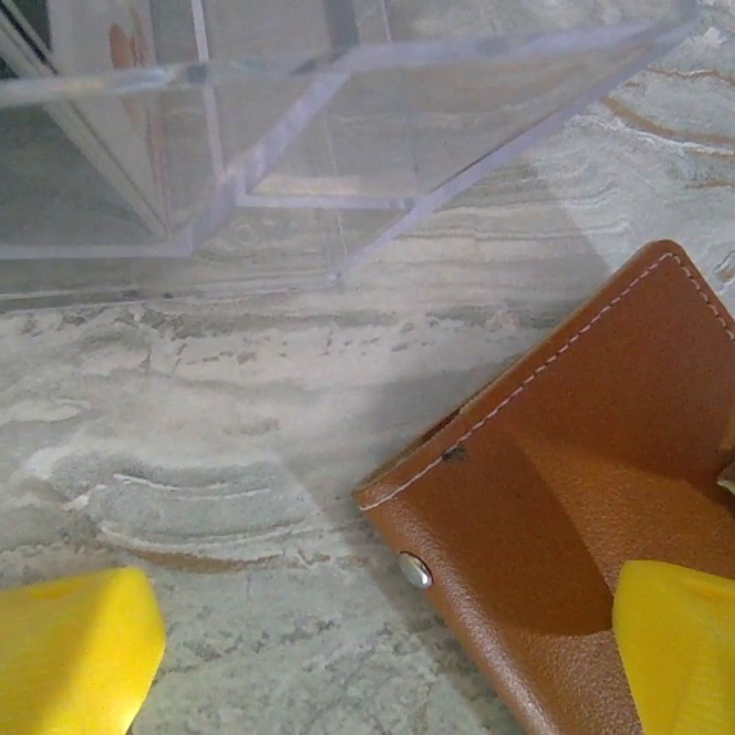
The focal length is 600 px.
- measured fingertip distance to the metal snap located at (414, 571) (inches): 0.3
